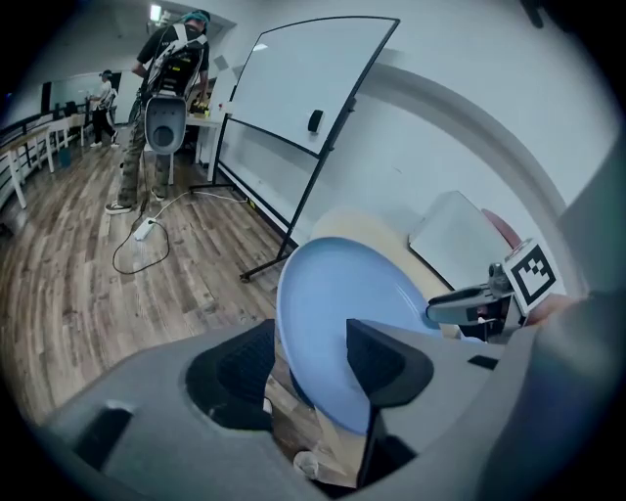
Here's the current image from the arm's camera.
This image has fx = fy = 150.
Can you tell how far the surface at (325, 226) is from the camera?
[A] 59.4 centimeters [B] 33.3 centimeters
B
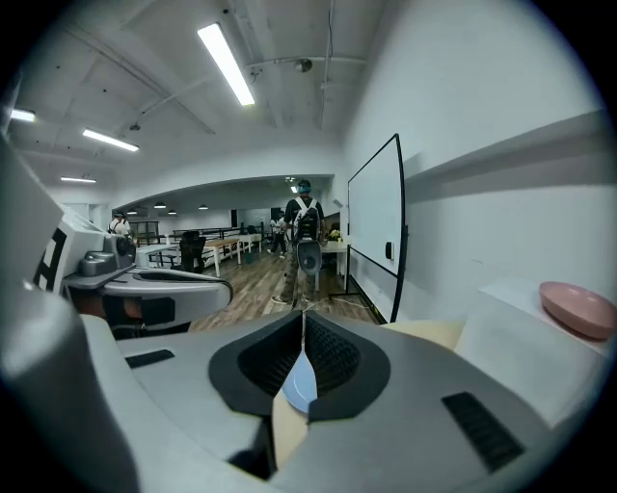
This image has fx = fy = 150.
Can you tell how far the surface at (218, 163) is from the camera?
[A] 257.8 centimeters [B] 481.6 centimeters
A
